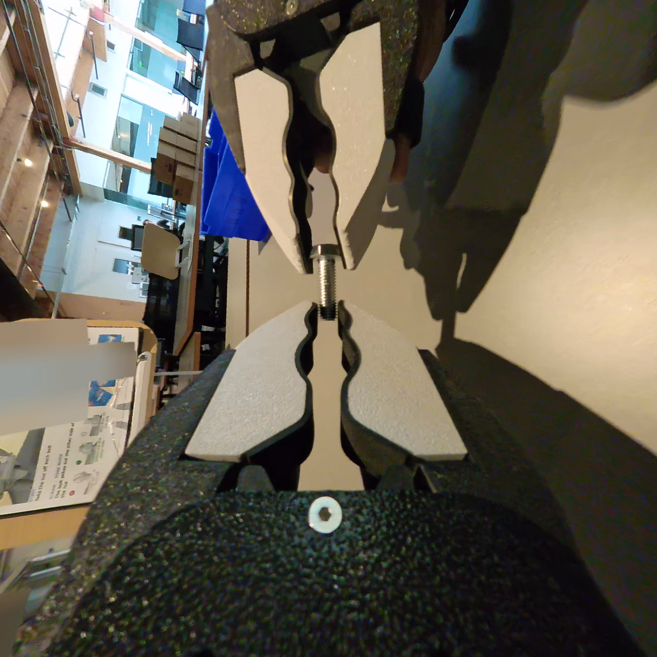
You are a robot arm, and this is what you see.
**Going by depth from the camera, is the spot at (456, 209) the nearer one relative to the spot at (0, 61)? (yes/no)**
Yes

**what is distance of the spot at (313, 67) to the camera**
5.2 inches

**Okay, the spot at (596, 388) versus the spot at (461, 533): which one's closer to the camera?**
The spot at (461, 533)

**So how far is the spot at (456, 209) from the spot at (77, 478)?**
24.3 inches

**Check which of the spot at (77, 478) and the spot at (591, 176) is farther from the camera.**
The spot at (77, 478)

